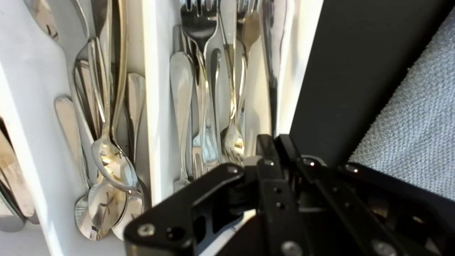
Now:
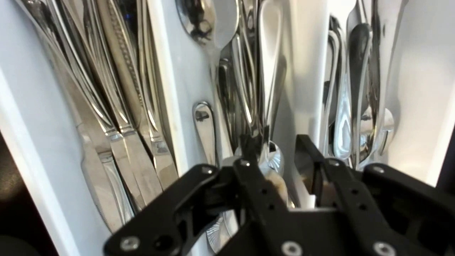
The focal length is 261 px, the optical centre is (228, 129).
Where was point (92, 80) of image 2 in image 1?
out of view
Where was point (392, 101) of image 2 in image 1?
[253, 122]
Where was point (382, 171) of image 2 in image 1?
on the gripper
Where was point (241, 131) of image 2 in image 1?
[102, 130]
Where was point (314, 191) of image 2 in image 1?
on the gripper
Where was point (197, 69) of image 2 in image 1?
[55, 65]
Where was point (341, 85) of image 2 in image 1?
[200, 102]
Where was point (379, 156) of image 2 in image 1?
hidden
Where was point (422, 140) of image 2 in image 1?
hidden
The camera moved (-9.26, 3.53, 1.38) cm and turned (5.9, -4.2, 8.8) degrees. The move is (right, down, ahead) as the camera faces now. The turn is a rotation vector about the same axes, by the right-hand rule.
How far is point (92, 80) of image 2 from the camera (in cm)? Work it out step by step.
Same point in image 1: out of view, so can't triangulate
Depth by eye ≈ 17.3 cm
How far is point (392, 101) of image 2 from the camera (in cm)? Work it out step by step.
Same point in image 1: (253, 122)
Lens distortion: small
Without the rotation = (253, 122) rotated by (-5.9, 4.2, -8.8) degrees = (273, 144)
Shift in x = 273 - 392 = -119 px
Pixels from centre = 273 - 228 = 45 px
Depth = (focal length × move right - pixels from centre × move ahead) / shift = (261 × (-9.26) - 45 × 1.38) / (-119) = (-2416.86 - 62.1) / (-119) = -2478.96 / (-119) = 20.8 cm
